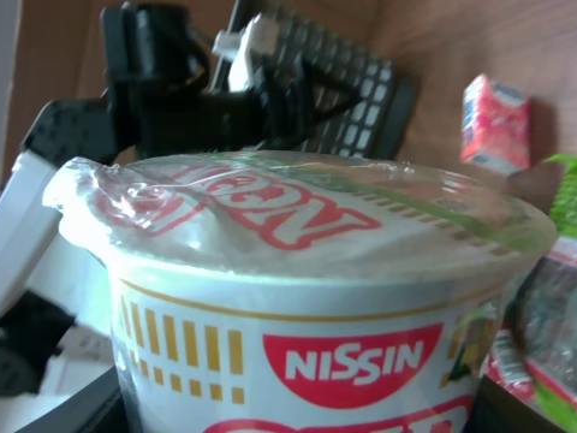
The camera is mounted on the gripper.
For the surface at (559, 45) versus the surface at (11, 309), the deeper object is the surface at (11, 309).
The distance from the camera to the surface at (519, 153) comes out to 31.5 cm.
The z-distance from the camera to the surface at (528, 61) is 35.0 cm.
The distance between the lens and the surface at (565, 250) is 23.4 cm.
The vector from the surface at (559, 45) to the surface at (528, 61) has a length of 3.3 cm.
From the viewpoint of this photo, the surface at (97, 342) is 44.4 cm away.
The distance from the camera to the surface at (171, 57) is 32.4 cm.
